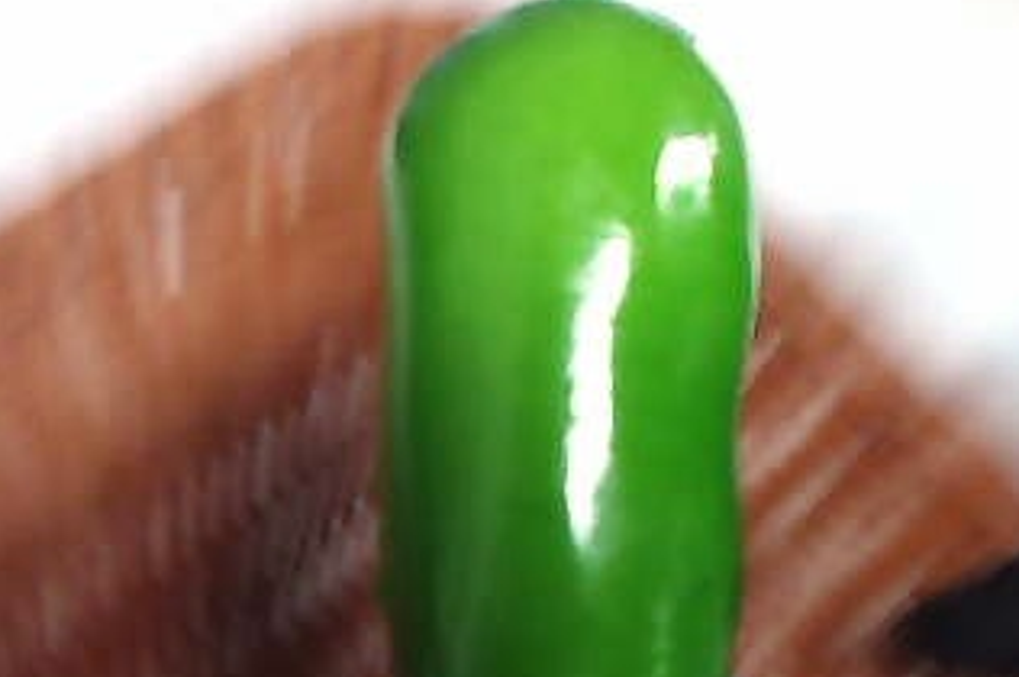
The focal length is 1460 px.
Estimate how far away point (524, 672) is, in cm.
10.9
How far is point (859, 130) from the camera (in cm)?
45.5
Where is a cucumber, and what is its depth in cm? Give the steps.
Position in the image: (569, 539)
Edges: (381, 541), (738, 530)
Apparent size = √((738 - 381)² + (541 - 530)²) = 357 px
Physical size ≈ 2.8 cm
Distance from the camera = focal length · physical size / apparent size = 1460 · 2.8 / 357 = 11.5 cm
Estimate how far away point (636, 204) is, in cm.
10.5
